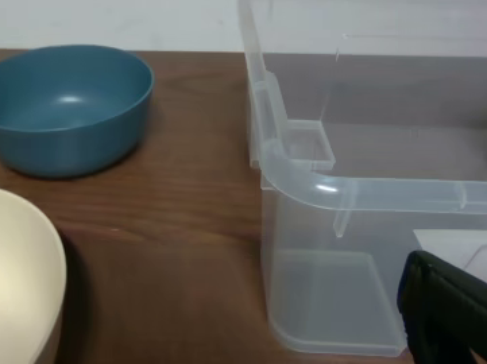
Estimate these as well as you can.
Prompt: How far do I shift left or right to line up with the container seen at column 356, row 196? In inches, please.
Response: right 2.7 in

Prompt: How far in the gripper's pointing direction does the container seen at column 356, row 196 lie beyond the fingertips? In inches, please.
Response: 2.7 in

